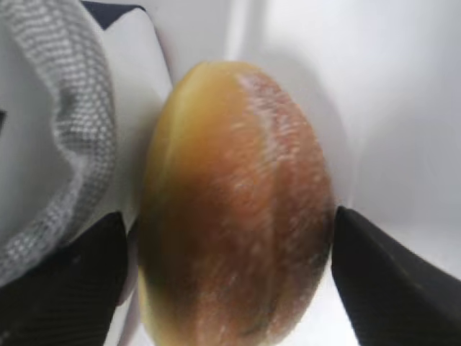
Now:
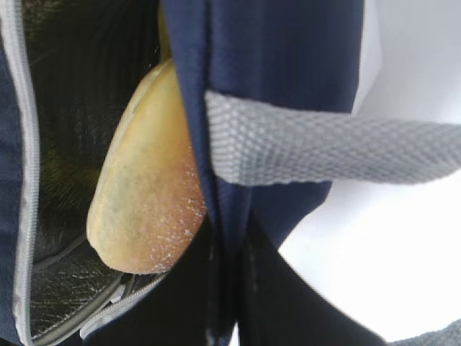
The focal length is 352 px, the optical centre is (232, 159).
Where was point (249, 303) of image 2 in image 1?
on the gripper
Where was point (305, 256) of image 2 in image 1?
out of view
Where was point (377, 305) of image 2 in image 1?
out of view
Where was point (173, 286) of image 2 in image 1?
on the gripper
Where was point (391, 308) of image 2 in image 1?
out of view
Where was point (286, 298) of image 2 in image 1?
on the gripper
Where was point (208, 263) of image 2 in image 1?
on the gripper
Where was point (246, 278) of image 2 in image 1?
on the gripper
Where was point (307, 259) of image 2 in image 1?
out of view
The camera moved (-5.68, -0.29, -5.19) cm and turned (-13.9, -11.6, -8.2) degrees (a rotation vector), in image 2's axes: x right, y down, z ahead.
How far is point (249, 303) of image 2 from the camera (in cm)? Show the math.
In image 1: it moves with the camera, so can't triangulate
Depth by eye ~ 7.0 cm
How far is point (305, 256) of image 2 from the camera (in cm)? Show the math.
In image 1: out of view, so can't triangulate
Depth by eye ~ 28.0 cm
